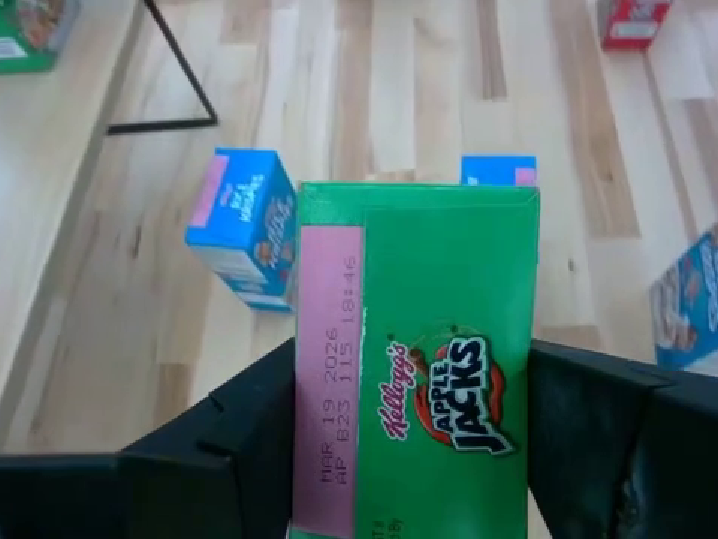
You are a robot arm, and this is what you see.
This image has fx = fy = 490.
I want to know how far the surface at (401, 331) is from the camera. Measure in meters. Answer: 0.082m
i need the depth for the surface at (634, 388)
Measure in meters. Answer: 0.062m
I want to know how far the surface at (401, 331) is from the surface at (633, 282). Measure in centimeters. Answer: 35.3cm
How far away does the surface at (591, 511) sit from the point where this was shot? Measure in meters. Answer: 0.066m
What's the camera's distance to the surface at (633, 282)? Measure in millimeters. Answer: 371mm
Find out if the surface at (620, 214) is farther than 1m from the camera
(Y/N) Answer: N
